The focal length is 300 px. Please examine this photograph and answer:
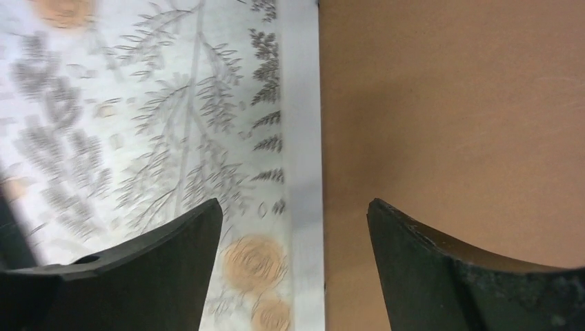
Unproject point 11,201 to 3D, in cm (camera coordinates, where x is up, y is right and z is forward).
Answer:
(-1.7, -15.4, 16.0)

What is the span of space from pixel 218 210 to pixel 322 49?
9.5cm

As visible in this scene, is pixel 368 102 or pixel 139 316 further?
pixel 368 102

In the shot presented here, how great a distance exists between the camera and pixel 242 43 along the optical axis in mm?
161

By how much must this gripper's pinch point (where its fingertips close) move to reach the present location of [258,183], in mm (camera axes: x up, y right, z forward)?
(10, -21, 27)

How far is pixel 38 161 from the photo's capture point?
158 millimetres

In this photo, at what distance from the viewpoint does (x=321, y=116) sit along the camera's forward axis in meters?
0.156

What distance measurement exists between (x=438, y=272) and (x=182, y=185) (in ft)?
0.460

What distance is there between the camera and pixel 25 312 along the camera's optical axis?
0.046 m

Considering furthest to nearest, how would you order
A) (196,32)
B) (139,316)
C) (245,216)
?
(245,216) → (196,32) → (139,316)

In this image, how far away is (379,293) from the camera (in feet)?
0.588

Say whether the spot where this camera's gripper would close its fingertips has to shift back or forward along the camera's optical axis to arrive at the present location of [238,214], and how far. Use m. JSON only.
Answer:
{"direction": "forward", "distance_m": 0.029}

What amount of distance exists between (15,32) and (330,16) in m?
0.155

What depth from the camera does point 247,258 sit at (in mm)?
184

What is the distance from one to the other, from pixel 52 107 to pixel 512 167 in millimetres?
259

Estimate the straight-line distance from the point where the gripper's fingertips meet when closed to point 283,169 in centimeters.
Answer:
3.3

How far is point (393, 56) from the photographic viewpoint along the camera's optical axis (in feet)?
0.510

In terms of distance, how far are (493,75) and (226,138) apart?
154mm

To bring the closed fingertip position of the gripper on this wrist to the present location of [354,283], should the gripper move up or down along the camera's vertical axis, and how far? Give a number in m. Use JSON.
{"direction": "down", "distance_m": 0.050}

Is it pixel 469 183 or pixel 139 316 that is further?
pixel 469 183

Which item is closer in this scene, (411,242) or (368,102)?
(411,242)

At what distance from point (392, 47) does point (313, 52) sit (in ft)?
0.136

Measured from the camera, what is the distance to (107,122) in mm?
159

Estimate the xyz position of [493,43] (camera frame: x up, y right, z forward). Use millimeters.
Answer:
(69, 109, 162)

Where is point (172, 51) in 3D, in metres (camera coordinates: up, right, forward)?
(0.062, -0.065, 0.157)

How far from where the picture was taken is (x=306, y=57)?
157 mm

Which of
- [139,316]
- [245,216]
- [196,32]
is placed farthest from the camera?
[245,216]
